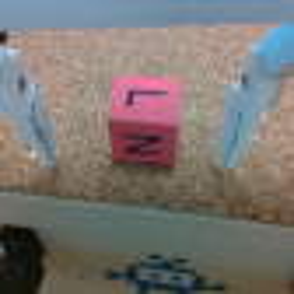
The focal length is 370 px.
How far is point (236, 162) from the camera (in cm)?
21.0
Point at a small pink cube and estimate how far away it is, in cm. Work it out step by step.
Pixel: (145, 120)
Edge pixels: (140, 158), (146, 78)
Apparent size = sqrt((146 - 140)^2 + (158 - 78)^2) = 80 px
Real size ≈ 4.3 cm
Distance = focal length * real size / apparent size = 370 * 4.3 / 80 = 19.9 cm
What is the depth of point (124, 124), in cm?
18.4
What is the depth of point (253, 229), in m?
0.199
